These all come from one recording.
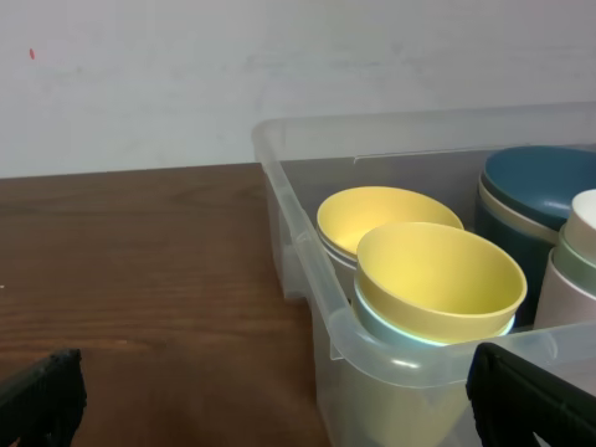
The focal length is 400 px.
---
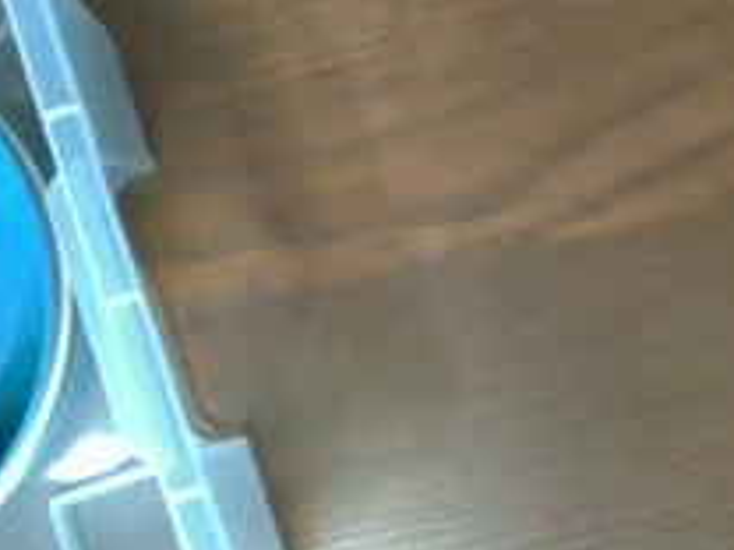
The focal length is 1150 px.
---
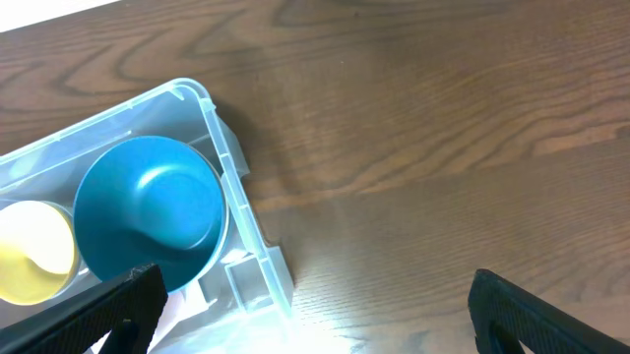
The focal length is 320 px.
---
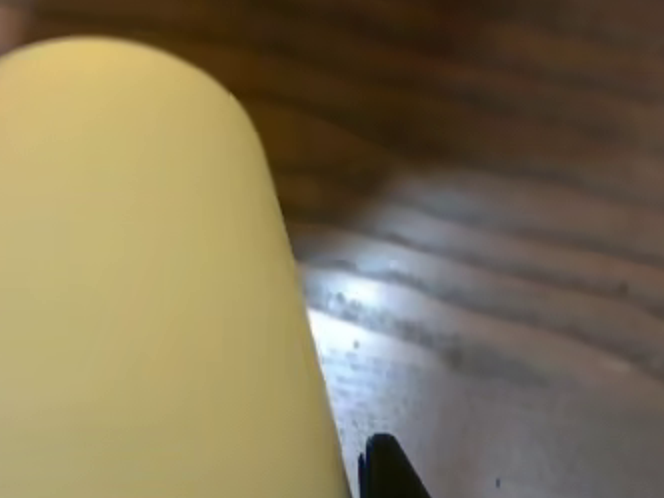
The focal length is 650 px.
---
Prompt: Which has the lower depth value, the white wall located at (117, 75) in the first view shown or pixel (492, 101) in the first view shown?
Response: Of the white wall located at (117, 75) in the first view shown and pixel (492, 101) in the first view shown, the one in front from the camera's view is the white wall located at (117, 75) in the first view shown.

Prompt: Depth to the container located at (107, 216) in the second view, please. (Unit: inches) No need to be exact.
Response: The z-distance from the camera to the container located at (107, 216) in the second view is 12 in.

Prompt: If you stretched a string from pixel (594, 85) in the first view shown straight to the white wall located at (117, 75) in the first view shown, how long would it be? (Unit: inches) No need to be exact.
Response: The segment joining pixel (594, 85) in the first view shown and the white wall located at (117, 75) in the first view shown has a length of 29 in.

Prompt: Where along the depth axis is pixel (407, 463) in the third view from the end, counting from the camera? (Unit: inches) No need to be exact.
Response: Looking through the camera, pixel (407, 463) in the third view from the end is about 16 in away.

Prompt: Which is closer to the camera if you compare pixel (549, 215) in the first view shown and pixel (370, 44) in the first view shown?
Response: Weighing pixel (549, 215) in the first view shown against pixel (370, 44) in the first view shown for camera distance, the nearer is pixel (549, 215) in the first view shown.

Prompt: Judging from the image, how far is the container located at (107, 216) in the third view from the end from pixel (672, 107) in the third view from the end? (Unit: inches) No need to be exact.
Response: From the container located at (107, 216) in the third view from the end to pixel (672, 107) in the third view from the end it is 8 in.

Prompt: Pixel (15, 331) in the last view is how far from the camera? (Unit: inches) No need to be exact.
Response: From where the picture was taken, pixel (15, 331) in the last view is about 3 in away.

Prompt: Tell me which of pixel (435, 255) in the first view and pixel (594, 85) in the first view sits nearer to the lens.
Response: Of pixel (435, 255) in the first view and pixel (594, 85) in the first view, the camera is closer to pixel (435, 255) in the first view.

